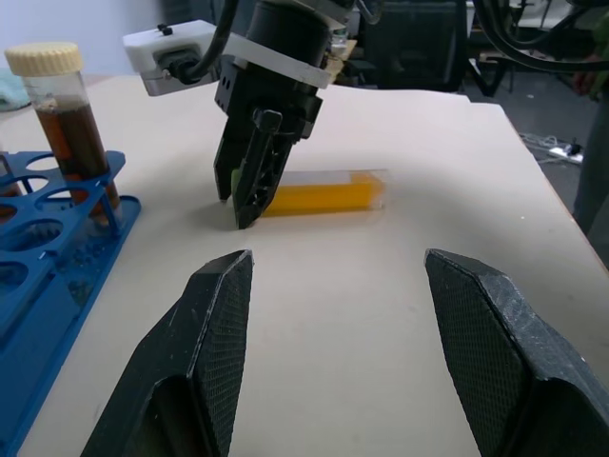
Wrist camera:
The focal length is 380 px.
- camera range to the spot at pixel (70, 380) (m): 0.17
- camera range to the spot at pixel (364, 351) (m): 0.17
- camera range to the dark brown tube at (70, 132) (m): 0.21
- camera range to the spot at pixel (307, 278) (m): 0.22
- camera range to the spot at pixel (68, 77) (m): 0.20
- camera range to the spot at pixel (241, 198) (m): 0.24
